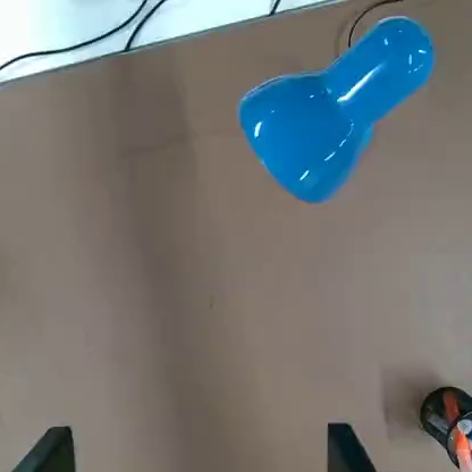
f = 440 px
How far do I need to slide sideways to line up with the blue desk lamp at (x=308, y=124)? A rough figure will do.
Right: 7 centimeters.
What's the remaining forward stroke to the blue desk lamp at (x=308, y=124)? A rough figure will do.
18 centimeters.
